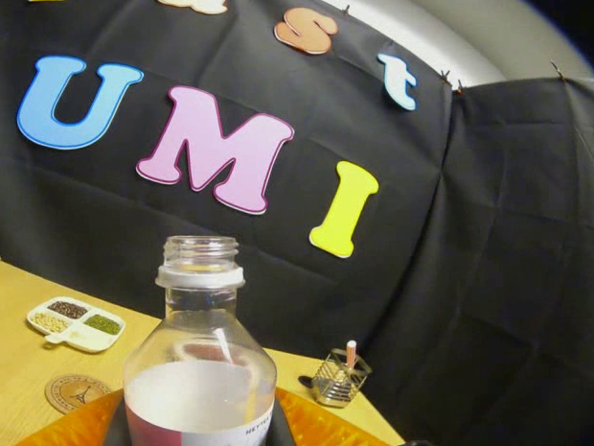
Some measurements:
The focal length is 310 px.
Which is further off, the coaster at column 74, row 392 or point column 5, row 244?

point column 5, row 244

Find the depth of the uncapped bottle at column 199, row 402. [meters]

0.081 m

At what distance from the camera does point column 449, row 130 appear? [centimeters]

108.7 cm

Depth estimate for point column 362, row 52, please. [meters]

0.939 m

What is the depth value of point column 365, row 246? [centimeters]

93.1 cm

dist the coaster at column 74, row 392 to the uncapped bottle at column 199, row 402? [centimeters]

28.8 cm

